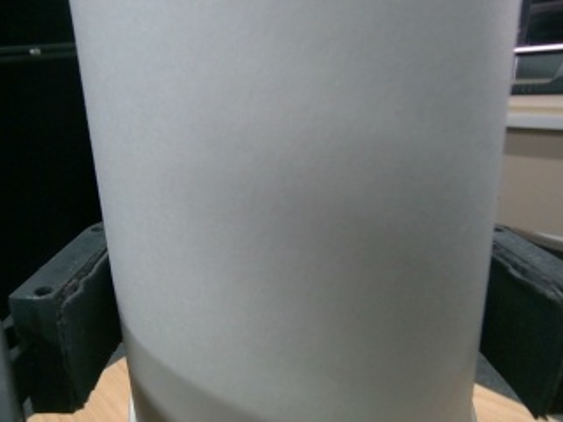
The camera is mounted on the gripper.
Could you estimate how far pixel (34, 44) is from the camera? (in millimeters) Digits only.
Answer:
1019
How far is it from pixel (321, 183) over to pixel (0, 248)? (in millimeters) Digits only.
Answer:
1344
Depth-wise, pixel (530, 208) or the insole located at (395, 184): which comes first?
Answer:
no insole visible
Where in the image can you see the cup wall?
Answer:
(299, 196)
